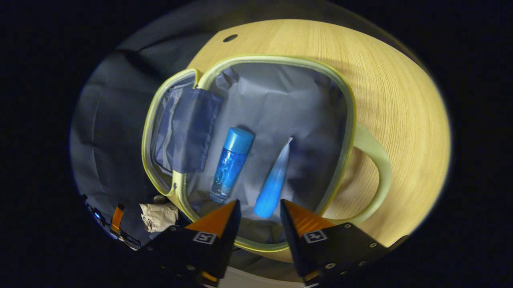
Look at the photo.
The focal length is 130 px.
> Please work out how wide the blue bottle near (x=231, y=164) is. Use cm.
around 3.5 centimetres
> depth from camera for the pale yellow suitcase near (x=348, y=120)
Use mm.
around 95 millimetres
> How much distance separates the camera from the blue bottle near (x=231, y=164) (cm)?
around 18.0 centimetres
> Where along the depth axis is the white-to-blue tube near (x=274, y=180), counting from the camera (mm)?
around 154 millimetres
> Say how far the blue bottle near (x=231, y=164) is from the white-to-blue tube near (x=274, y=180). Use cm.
around 6.7 centimetres
